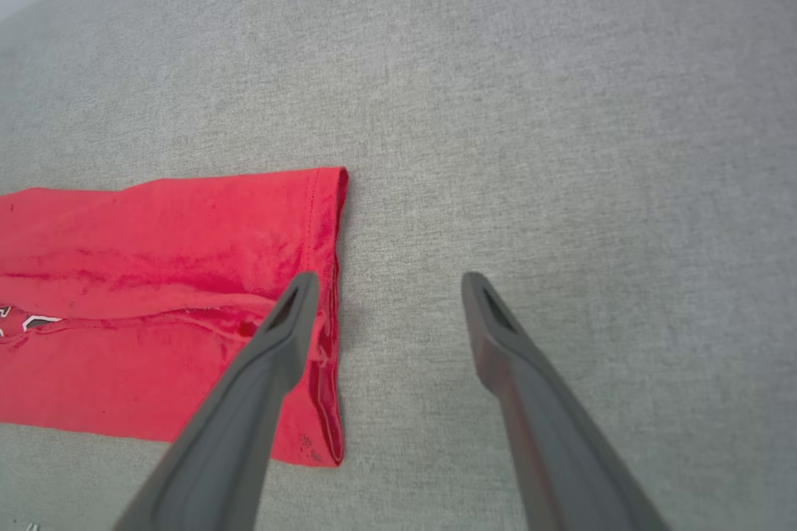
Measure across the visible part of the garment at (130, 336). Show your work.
Actual size: about 14.3 cm
Edge pixels: (130, 188), (130, 436)
Size in the image = 436 - 188 = 248 px
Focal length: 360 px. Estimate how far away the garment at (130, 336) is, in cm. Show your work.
Depth = focal length * actual size / size in the image = 360 * 14.3 / 248 = 20.8 cm
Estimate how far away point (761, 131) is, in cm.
14.7
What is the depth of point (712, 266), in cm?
14.3
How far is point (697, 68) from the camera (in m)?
0.158
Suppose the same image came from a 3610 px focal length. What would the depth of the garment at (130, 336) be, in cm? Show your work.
Depth = focal length * actual size / size in the image = 3610 * 14.3 / 248 = 208.2 cm
